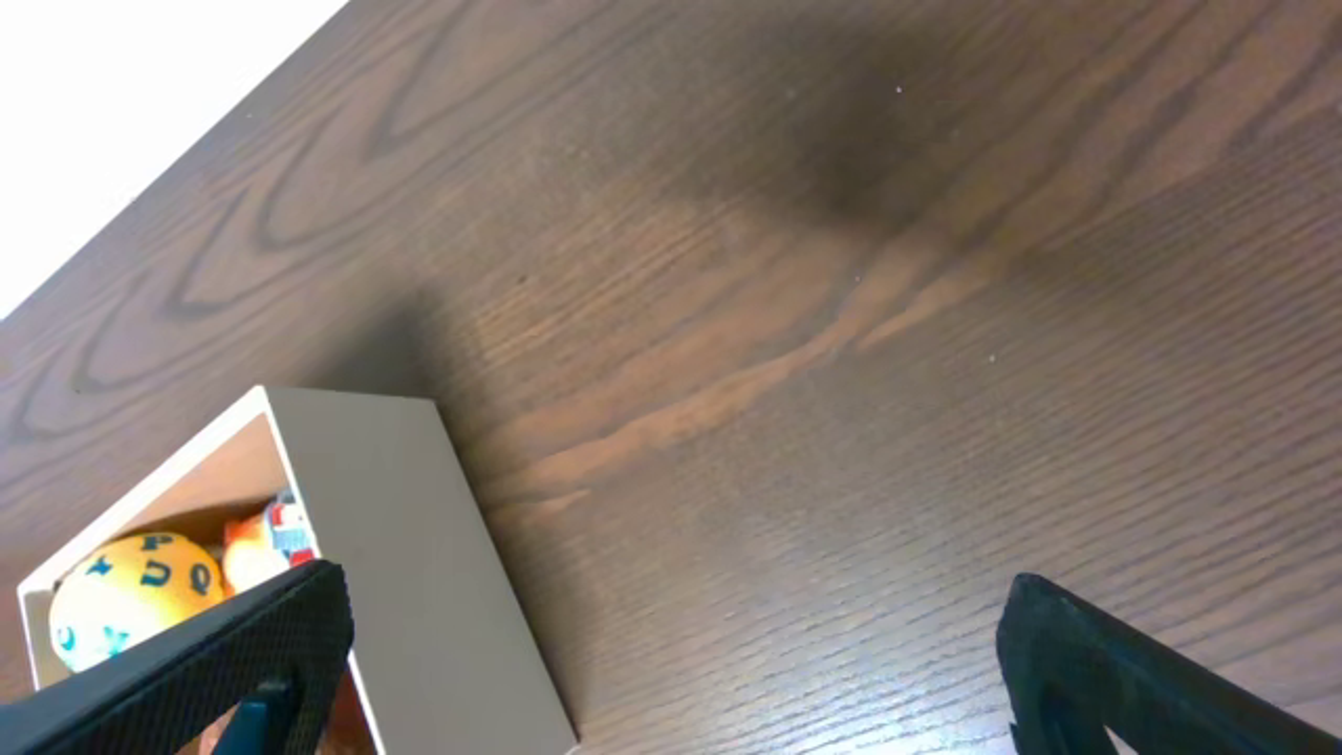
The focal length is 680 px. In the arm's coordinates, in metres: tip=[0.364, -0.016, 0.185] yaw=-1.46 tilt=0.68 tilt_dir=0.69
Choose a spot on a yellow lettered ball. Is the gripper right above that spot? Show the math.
Yellow lettered ball: at (141, 586)
Where the gripper would land: (862, 519)
Error right in the image ≈ -0.293 m
Error up in the image ≈ -0.034 m
Image right, in the arm's axes = (cos(yaw), sin(yaw)) = (cos(-1.46), sin(-1.46)) = (0.111, -0.994)
Image up, in the arm's axes = (-sin(yaw), cos(yaw)) = (0.994, 0.111)
Move = error right × image right + error up × image up = -0.293 × (0.111, -0.994) + (-0.034) × (0.994, 0.111) = (-0.066, 0.287) m
Goal = tip + move = (0.364, -0.016) + (-0.066, 0.287) = (0.298, 0.271) m
Distance to move = √((-0.066)² + 0.287²) = 0.294 m
Lined up (within 0.02 m)? 0.294 ≥ 0.02, so no
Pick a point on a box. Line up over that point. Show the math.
Box: at (449, 674)
Where the gripper would land: (862, 519)
Error right in the image ≈ -0.150 m
Error up in the image ≈ -0.061 m
Image right, in the arm's axes = (cos(yaw), sin(yaw)) = (cos(-1.46), sin(-1.46)) = (0.111, -0.994)
Image up, in the arm's axes = (-sin(yaw), cos(yaw)) = (0.994, 0.111)
Move = error right × image right + error up × image up = -0.150 × (0.111, -0.994) + (-0.061) × (0.994, 0.111) = (-0.077, 0.142) m
Goal = tip + move = (0.364, -0.016) + (-0.077, 0.142) = (0.287, 0.126) m
Distance to move = √((-0.077)² + 0.142²) = 0.162 m
Already lined up (within 0.02 m)? 0.162 ≥ 0.02, so no
